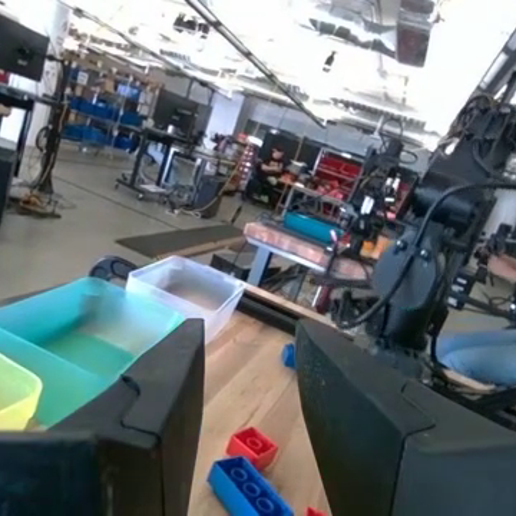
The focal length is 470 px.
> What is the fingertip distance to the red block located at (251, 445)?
Around 0.330m, I'd say.
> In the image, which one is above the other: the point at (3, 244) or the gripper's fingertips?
In the image, the point at (3, 244) is above the gripper's fingertips.
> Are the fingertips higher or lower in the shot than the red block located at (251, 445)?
In the shot, the fingertips appear higher than the red block located at (251, 445).
